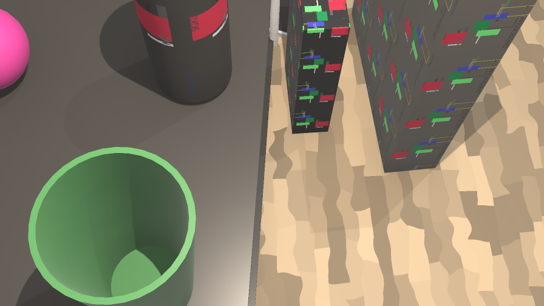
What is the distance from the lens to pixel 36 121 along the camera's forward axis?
42.8 centimetres

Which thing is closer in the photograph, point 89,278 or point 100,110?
point 89,278

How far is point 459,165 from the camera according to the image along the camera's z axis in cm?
68.5

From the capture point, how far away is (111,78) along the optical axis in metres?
0.443

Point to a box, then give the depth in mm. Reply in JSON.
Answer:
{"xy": [314, 61], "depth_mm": 571}

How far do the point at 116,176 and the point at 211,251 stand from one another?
0.325 ft

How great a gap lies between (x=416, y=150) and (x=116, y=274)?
35.1cm

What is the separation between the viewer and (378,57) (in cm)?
65.6

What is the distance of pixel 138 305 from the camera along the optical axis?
0.285 metres

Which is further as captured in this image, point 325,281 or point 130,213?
point 325,281

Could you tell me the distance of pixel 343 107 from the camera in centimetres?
71.1

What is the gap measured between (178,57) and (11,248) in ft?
0.498

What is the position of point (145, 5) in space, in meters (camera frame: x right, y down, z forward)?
(-0.067, -0.078, 0.347)

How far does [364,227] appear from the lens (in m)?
0.653

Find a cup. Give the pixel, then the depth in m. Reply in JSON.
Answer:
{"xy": [116, 230], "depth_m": 0.359}

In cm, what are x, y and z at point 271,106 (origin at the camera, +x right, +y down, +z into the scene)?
(-0.1, -5.1, 71.0)

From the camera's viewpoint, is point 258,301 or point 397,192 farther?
point 397,192

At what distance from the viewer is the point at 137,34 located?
0.459 meters

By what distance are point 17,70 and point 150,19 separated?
0.113 meters
